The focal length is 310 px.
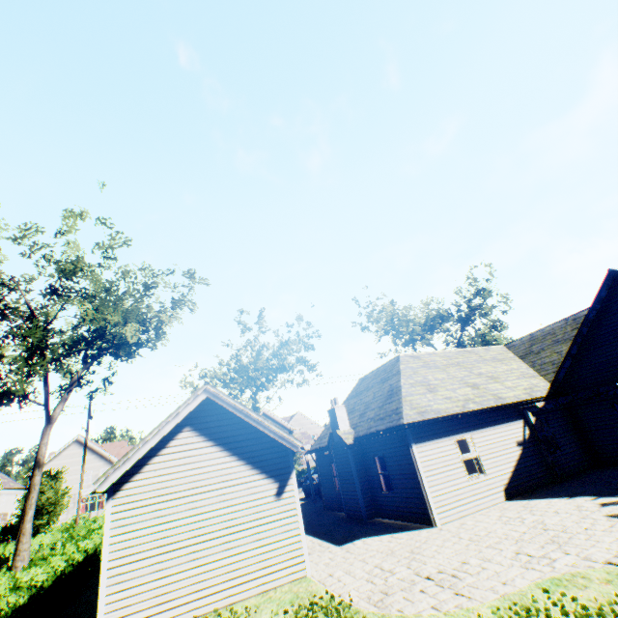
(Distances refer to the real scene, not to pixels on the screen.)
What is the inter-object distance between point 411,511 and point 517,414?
6.92 m

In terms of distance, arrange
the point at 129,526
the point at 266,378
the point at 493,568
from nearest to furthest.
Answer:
the point at 493,568
the point at 129,526
the point at 266,378

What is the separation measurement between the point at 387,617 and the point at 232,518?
4.79 metres

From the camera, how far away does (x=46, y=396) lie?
2133cm

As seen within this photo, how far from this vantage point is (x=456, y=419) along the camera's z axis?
13172 millimetres

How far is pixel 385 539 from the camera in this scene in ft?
34.9

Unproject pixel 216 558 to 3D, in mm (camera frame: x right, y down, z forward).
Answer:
(-2495, 6753, 8359)

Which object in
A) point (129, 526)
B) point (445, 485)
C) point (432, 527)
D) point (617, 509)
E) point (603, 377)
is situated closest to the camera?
point (129, 526)

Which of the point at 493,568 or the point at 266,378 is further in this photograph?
the point at 266,378

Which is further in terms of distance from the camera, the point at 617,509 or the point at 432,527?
the point at 432,527

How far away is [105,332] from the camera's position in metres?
25.5

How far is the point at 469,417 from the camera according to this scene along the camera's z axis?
13.5m

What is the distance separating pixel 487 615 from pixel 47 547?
90.1 feet

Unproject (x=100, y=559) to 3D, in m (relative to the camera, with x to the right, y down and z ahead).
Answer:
(-11.26, 13.56, 16.72)

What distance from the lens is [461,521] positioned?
10734 millimetres

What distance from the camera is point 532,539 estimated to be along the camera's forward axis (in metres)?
7.99

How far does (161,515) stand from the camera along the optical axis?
840 centimetres

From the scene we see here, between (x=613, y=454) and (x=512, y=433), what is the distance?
4.93 meters

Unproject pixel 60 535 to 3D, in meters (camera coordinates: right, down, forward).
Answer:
(-16.85, 15.34, 20.94)

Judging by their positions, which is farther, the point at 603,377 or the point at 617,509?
the point at 603,377

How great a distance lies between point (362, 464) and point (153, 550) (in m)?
9.76

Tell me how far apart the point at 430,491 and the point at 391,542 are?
2.28 m

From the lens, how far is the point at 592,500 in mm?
9953
